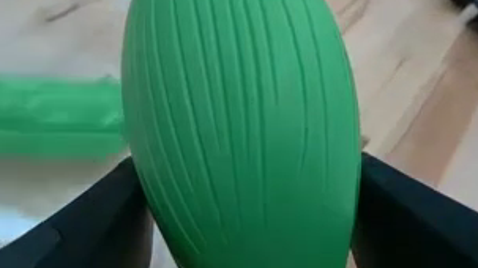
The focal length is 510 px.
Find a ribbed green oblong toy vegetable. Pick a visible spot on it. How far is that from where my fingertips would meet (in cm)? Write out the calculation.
Where the fingertips would meet: at (246, 178), depth ≈ 11.0 cm
Ribbed green oblong toy vegetable: at (242, 109), depth ≈ 7.7 cm
Ahead = object depth − fingertip depth = 7.7 − 11.0 = -3.3 cm
Right of the fingertips ≈ -0.4 cm
Down from the fingertips ≈ -1.6 cm
Distance = √(ahead² + right² + down²) = √((-3.3)² + (-0.4)² + (-1.6)²) = 3.7 cm
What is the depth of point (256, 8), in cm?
8.1
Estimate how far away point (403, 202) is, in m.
0.079
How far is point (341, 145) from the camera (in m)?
0.082
